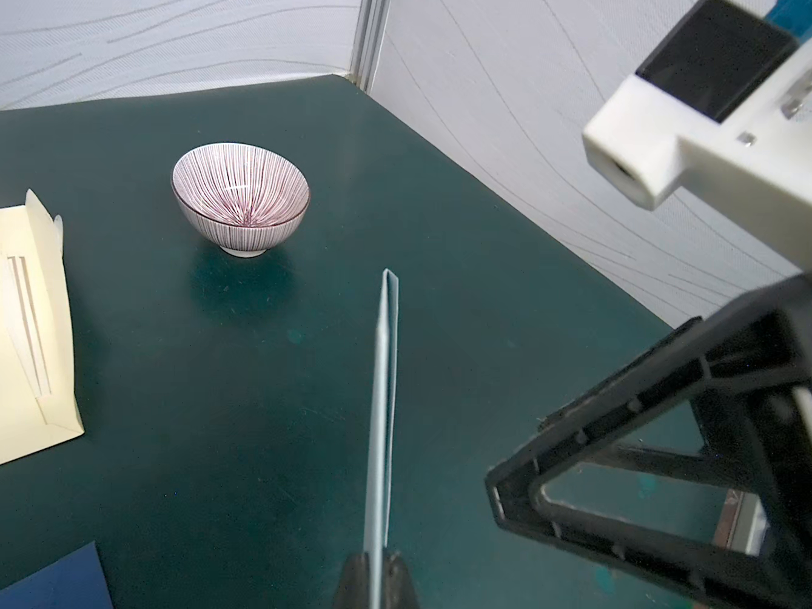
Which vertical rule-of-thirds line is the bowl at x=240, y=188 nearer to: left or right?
left
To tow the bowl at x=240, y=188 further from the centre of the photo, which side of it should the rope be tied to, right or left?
left
